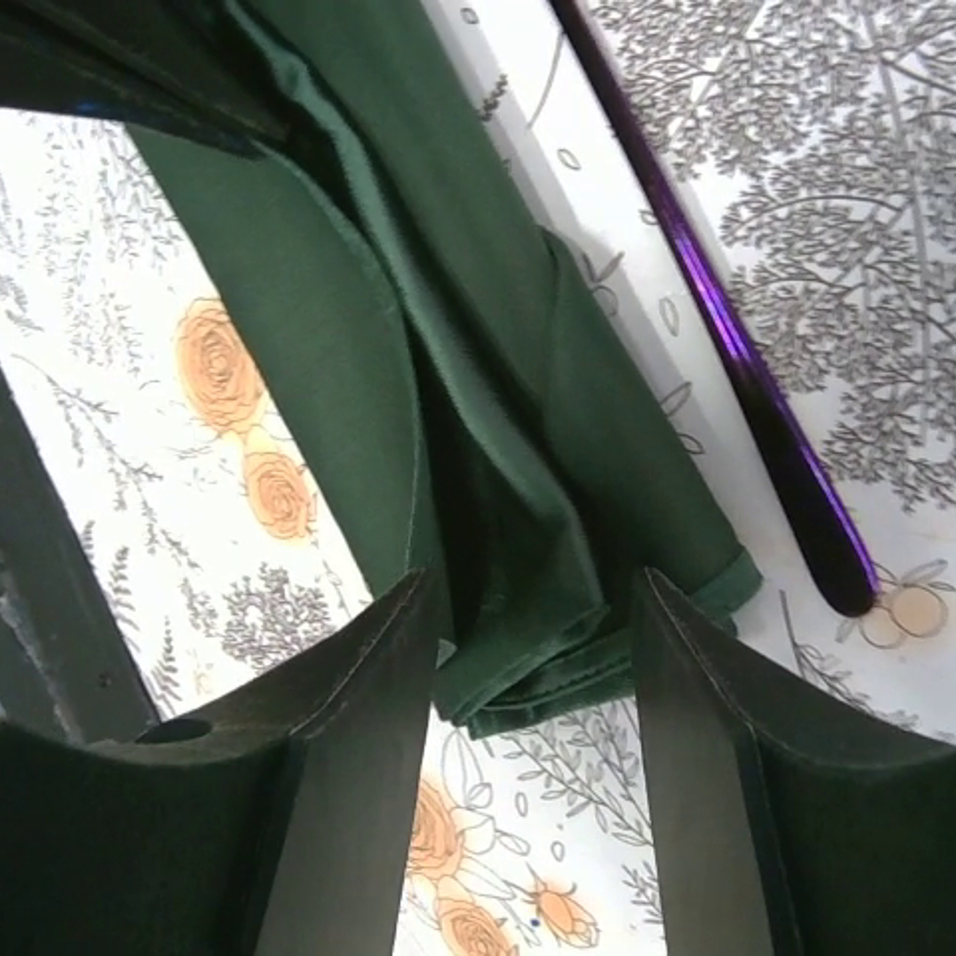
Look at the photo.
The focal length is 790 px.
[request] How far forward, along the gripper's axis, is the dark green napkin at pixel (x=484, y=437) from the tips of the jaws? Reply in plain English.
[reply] The gripper's remaining advance to be level with the dark green napkin at pixel (x=484, y=437) is 1.2 inches.
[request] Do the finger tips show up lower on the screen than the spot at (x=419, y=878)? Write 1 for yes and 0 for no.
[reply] 0.
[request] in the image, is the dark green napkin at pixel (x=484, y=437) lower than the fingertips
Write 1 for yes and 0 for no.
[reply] 0.
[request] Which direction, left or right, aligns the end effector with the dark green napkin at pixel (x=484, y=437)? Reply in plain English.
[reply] The dark green napkin at pixel (x=484, y=437) lies to the gripper's left.
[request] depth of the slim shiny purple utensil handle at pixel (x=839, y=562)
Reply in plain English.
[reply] The distance from the camera to the slim shiny purple utensil handle at pixel (x=839, y=562) comes out to 5.9 inches.
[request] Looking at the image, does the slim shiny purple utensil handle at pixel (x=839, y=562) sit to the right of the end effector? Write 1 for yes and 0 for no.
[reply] 1
